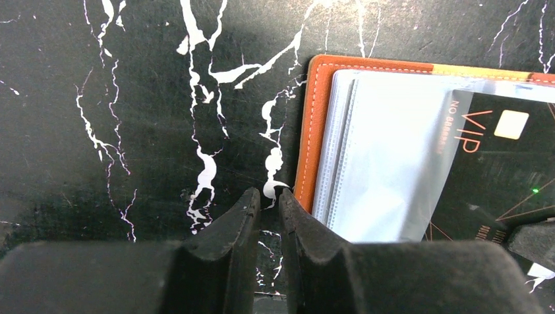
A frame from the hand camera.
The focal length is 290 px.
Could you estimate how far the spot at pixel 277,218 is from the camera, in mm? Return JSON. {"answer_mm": 157}
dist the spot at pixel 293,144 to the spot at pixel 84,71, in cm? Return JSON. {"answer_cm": 9.8}
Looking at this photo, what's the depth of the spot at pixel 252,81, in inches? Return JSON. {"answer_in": 5.0}
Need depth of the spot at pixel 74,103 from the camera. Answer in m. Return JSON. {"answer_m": 0.125}
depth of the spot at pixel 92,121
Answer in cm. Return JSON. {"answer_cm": 12.9}
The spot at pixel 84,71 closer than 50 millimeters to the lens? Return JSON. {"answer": false}
